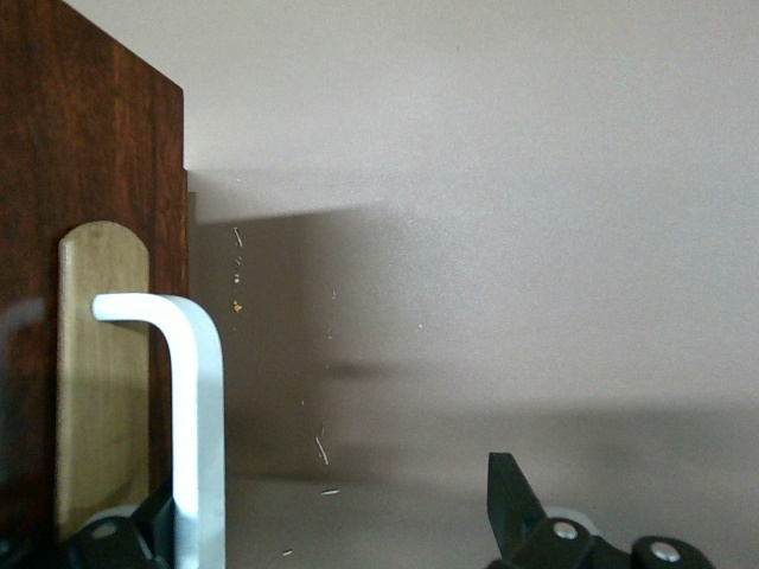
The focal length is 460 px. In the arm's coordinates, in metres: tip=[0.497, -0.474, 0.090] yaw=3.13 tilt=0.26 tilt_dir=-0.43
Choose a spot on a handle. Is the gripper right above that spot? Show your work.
Handle: at (187, 328)
Spot straight below the gripper: (409, 399)
Gap right in the picture ≈ -0.027 m
Gap up in the picture ≈ 0.053 m
Picture right, in the arm's axes = (cos(yaw), sin(yaw)) = (cos(3.13), sin(3.13)) = (-1.000, 0.012)
Picture up, in the arm's axes = (-sin(yaw), cos(yaw)) = (-0.012, -1.000)
Move = gap right × picture right + gap up × picture up = -0.027 × (-1.000, 0.012) + 0.053 × (-0.012, -1.000) = (0.026, -0.053) m
New position = tip + move = (0.497, -0.474) + (0.026, -0.053) = (0.523, -0.527) m
Distance to move = √(0.026² + (-0.053)²) = 0.059 m
Lined up (within 0.02 m)? 0.059 ≥ 0.02, so no
